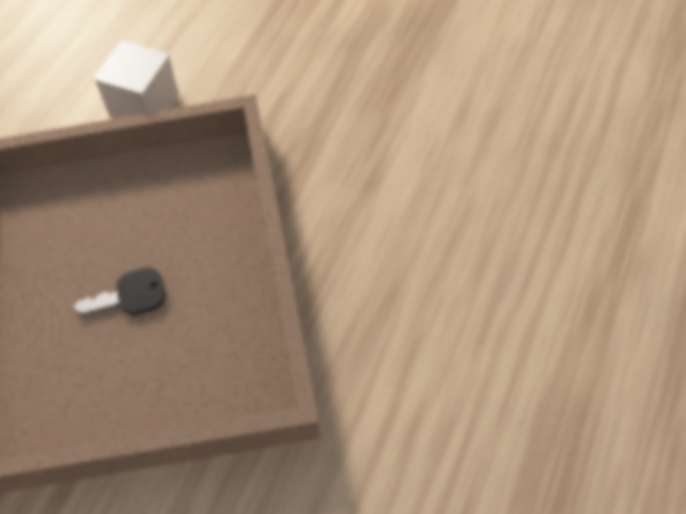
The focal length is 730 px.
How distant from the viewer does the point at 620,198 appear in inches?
14.45

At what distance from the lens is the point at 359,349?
32.3 cm

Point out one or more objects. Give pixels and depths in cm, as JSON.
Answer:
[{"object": "key", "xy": [129, 294], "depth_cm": 32.9}, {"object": "block", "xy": [136, 81], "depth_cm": 36.9}, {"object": "tray", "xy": [111, 361], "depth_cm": 31.6}]

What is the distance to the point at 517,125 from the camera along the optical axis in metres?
0.391

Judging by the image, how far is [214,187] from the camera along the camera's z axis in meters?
0.367

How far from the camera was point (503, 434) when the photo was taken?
304 millimetres

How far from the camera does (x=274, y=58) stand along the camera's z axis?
418 millimetres
